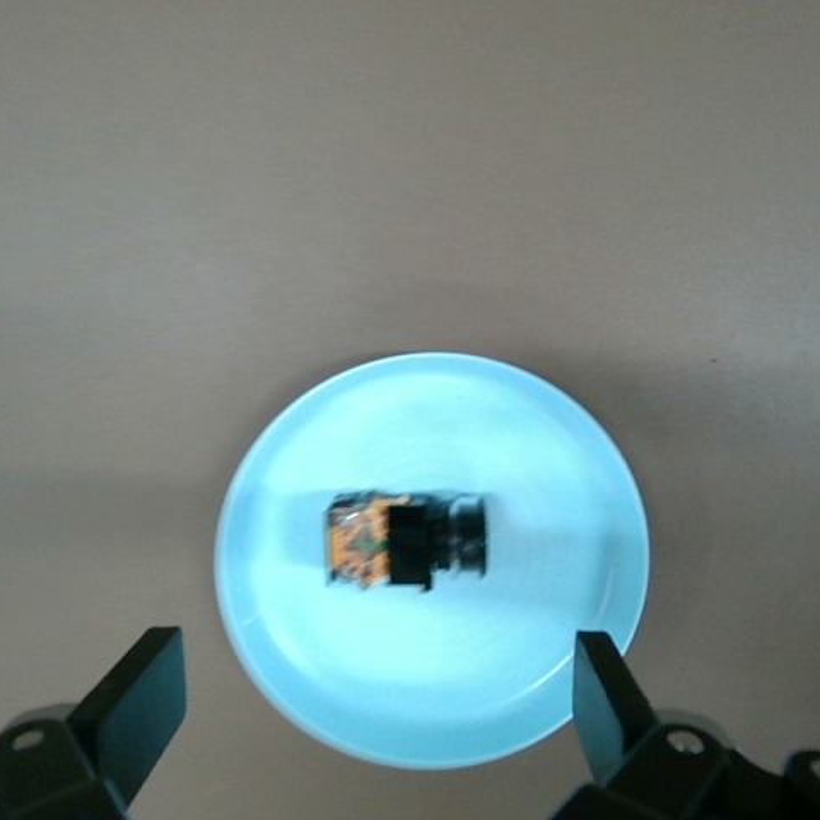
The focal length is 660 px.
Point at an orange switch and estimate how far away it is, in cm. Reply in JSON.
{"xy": [402, 537], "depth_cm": 27.3}
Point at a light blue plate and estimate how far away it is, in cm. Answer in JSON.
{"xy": [287, 448], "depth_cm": 28.8}
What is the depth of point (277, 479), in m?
0.291
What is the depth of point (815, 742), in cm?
32.1
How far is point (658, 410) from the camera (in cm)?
29.9
